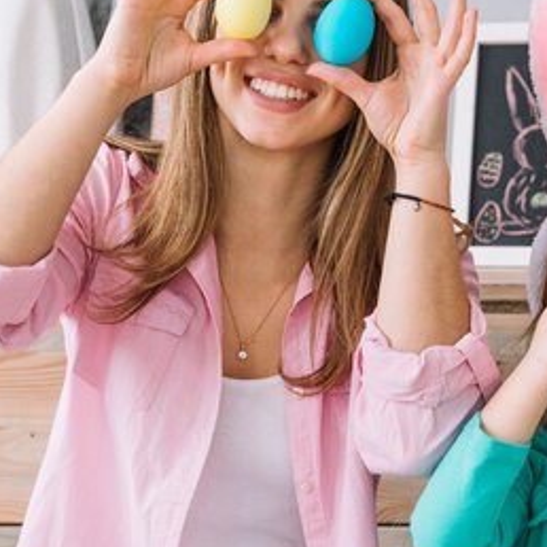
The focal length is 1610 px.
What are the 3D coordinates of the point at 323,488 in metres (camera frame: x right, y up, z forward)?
(0.05, -0.21, 1.54)

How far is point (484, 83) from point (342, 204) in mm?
987

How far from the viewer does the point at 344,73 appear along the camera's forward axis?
1463mm

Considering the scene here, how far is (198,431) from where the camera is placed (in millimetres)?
1538

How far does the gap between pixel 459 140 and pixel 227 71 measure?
1.05m

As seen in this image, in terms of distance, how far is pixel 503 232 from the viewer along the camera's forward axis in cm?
245

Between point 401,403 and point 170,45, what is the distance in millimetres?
380

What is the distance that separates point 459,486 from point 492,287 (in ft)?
2.93

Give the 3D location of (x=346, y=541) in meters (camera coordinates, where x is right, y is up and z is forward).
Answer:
(0.07, -0.26, 1.52)

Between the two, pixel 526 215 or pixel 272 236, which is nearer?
pixel 272 236

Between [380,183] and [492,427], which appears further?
[380,183]

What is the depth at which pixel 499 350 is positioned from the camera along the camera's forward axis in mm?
2181

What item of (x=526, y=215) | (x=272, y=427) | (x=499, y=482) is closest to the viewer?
(x=499, y=482)

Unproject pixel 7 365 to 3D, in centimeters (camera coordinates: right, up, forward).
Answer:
(-37, -13, 225)

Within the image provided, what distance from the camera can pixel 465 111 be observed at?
2.51 meters

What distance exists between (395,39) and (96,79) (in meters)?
0.29

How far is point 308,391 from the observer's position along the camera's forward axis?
1.54 meters

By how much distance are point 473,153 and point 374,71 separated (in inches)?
38.8

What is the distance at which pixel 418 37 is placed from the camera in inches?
59.5

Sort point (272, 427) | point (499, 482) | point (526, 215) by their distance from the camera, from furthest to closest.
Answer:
point (526, 215) → point (272, 427) → point (499, 482)

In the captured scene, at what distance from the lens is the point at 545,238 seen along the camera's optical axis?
5.06 ft

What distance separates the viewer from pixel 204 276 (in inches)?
61.5
